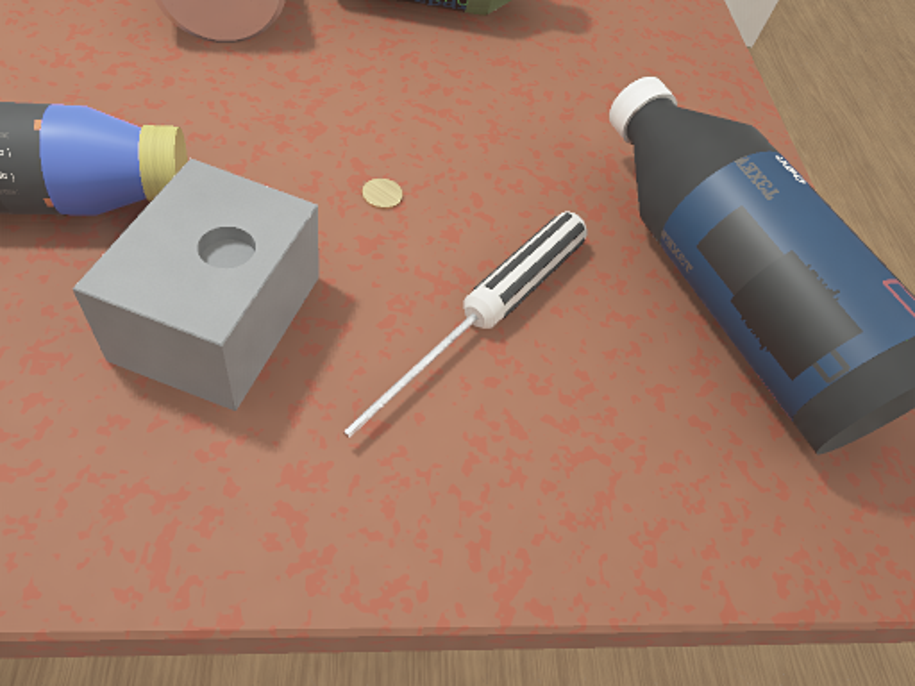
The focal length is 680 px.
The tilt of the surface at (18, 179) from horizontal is 68 degrees.
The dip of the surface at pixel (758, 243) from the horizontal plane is 47 degrees.
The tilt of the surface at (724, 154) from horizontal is 24 degrees.
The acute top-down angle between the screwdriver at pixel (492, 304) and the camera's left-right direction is 51 degrees.
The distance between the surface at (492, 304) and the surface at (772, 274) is 10.7 cm.
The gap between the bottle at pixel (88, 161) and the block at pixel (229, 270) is 0.9 cm.
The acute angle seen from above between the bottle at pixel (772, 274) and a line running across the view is 66 degrees.
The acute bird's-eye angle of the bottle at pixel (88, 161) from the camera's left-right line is 8 degrees.
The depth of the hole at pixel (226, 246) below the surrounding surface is 0.7 cm.
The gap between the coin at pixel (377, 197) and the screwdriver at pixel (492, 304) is 5.9 cm.
